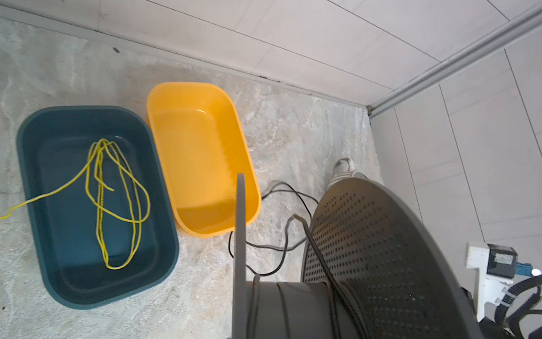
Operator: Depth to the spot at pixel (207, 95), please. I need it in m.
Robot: about 0.498 m
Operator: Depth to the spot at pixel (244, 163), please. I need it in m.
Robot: about 0.497 m
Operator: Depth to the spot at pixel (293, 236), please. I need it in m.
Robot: about 0.582 m
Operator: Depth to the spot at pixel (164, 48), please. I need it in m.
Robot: about 0.548 m
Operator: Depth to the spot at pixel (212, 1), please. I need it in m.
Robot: about 0.487 m
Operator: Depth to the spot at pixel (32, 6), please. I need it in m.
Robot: about 0.408 m
